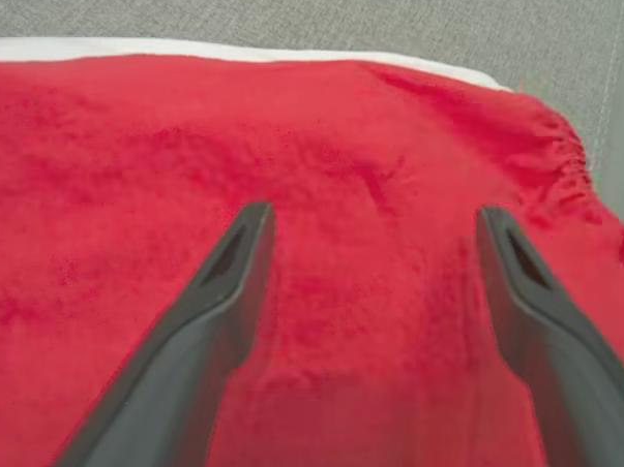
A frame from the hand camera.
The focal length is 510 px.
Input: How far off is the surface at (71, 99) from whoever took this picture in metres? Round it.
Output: 0.12
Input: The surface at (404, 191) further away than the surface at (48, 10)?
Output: no
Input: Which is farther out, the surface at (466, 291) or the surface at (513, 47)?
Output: surface at (513, 47)
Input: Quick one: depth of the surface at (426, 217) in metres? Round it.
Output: 0.12
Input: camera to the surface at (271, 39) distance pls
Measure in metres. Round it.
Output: 0.17
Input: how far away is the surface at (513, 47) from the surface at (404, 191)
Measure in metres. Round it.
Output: 0.11
